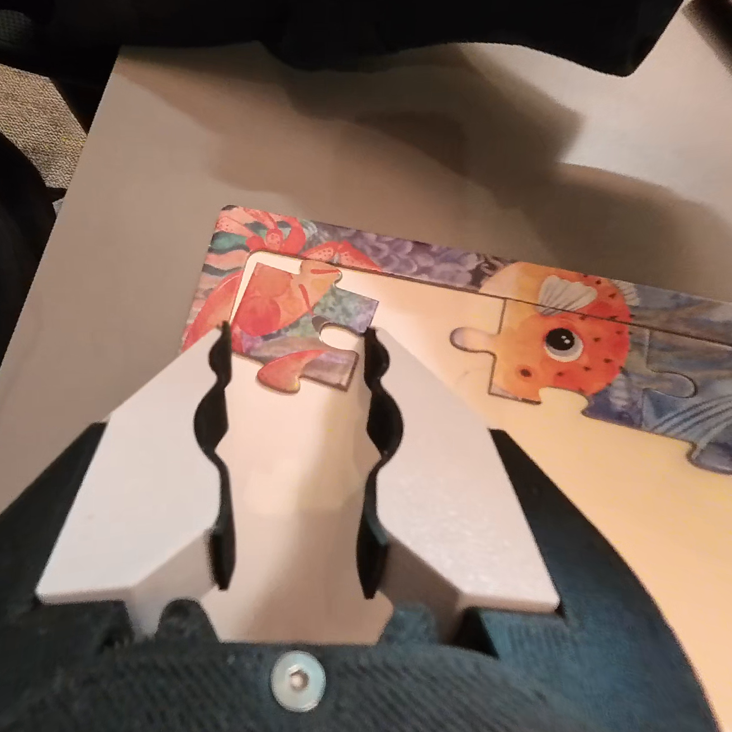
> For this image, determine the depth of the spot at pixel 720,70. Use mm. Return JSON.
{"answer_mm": 193}
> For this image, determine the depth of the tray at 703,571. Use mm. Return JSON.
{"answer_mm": 151}
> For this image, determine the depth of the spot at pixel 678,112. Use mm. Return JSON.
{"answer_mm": 188}
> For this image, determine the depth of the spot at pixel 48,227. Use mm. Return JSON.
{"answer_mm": 222}
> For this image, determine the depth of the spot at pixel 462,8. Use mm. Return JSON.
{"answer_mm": 133}
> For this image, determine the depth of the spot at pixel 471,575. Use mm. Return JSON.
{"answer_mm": 68}
